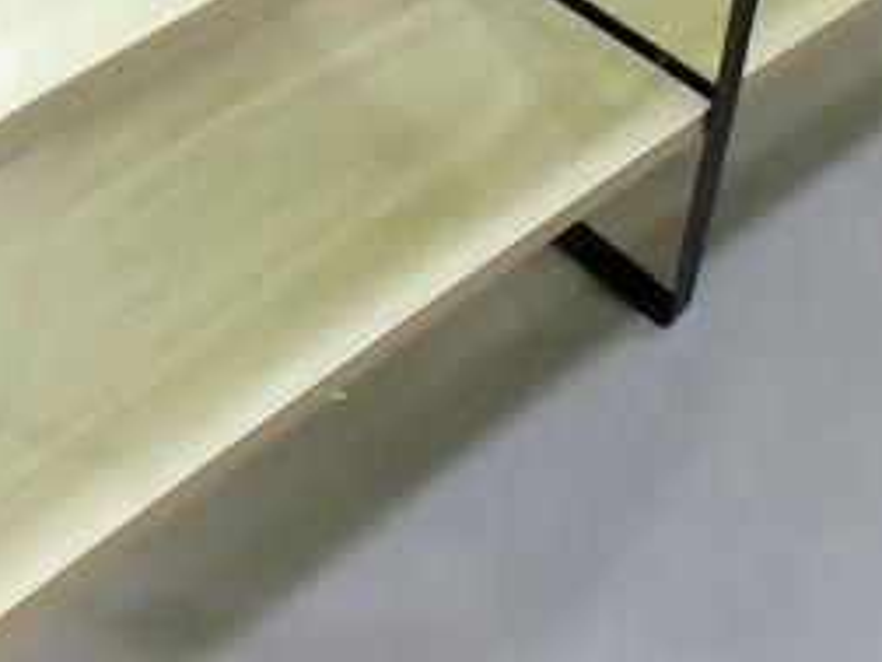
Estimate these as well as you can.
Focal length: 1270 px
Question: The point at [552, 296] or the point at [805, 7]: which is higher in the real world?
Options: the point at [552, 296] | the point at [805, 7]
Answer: the point at [805, 7]

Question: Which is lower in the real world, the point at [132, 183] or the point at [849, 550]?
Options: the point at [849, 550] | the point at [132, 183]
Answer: the point at [849, 550]

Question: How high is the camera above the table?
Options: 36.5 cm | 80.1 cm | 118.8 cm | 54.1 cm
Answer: 54.1 cm

